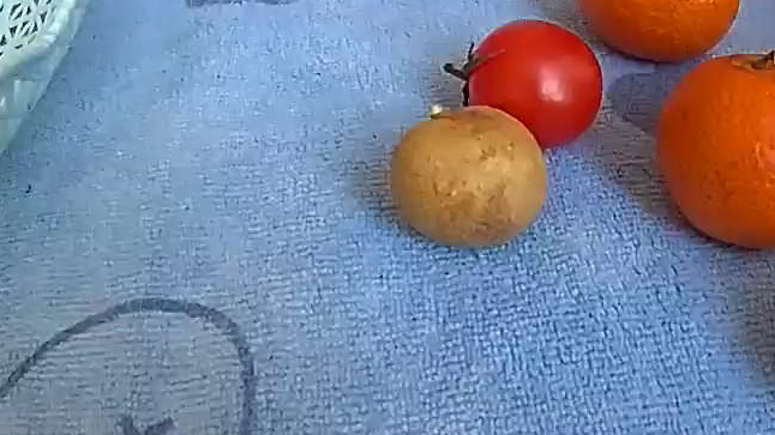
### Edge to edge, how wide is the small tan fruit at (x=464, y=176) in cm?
2.7 centimeters

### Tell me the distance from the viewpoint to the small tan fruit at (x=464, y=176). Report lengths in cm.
12.2 centimeters

